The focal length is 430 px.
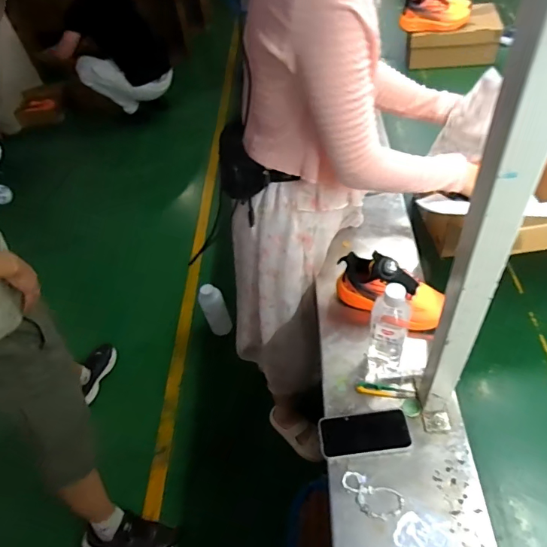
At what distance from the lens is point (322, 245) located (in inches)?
37.45

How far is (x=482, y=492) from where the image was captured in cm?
63.8

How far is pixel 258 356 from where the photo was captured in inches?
49.06

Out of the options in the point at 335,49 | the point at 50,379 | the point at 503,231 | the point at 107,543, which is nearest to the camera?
the point at 503,231

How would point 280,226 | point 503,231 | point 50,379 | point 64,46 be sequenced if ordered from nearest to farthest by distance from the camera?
1. point 503,231
2. point 280,226
3. point 50,379
4. point 64,46

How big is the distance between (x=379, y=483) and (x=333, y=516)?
3.51 inches

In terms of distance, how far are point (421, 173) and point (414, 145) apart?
2.254 ft

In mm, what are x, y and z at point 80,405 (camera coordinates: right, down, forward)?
(-502, 346, 1106)

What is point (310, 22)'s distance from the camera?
630 millimetres

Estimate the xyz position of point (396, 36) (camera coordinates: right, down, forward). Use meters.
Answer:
(0.458, -0.869, 1.646)

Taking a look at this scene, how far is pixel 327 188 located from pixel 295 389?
66.2 cm

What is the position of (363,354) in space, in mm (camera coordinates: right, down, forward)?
(175, 159, 821)

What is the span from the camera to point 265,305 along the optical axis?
1.033 meters

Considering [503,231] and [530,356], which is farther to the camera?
[530,356]

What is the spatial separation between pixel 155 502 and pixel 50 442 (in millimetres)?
407

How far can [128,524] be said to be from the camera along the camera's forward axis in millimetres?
1180

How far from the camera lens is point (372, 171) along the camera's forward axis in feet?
2.533

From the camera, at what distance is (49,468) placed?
3.833 ft

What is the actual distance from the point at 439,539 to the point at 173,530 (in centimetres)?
88.1

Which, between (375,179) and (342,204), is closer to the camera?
(375,179)

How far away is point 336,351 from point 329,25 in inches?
21.37

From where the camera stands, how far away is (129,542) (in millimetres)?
1169

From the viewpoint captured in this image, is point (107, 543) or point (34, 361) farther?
point (107, 543)
